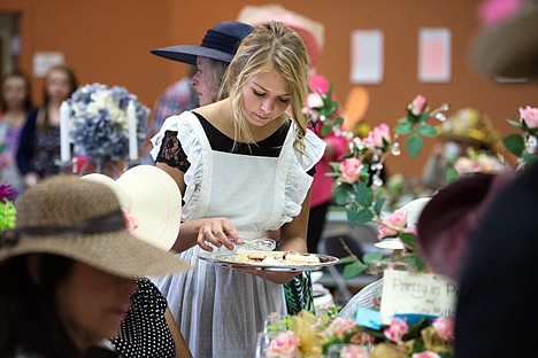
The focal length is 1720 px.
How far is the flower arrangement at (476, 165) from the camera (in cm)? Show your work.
Edges: (446, 178), (506, 165)
Real size ≈ 19.9 cm
Apparent size = √((506 − 446)² + (178 − 165)²) = 61 px
Distance = focal length × real size / apparent size = 1720 × 19.9 / 61 = 561.1 cm
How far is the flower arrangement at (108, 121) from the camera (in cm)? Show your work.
Edges: (69, 121), (147, 121)
Real size ≈ 29.2 cm
Apparent size = 147 − 69 = 78 px
Distance = focal length × real size / apparent size = 1720 × 29.2 / 78 = 643.9 cm
